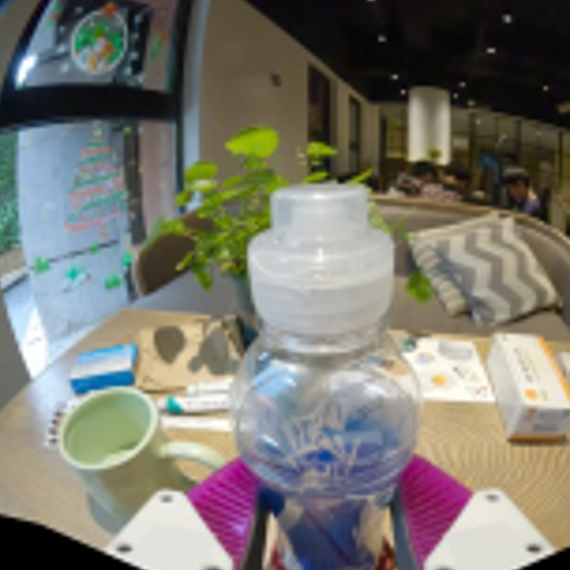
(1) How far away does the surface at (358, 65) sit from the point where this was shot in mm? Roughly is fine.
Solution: Looks like 4148 mm.
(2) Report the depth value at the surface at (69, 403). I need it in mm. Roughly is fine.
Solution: I'd estimate 356 mm.
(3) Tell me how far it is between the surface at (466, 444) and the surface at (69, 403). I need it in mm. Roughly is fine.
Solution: Roughly 498 mm.
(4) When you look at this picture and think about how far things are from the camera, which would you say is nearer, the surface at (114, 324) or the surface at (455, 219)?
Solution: Should be the surface at (114, 324).
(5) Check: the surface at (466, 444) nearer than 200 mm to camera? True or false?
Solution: False.
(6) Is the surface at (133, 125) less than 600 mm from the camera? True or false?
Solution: False.
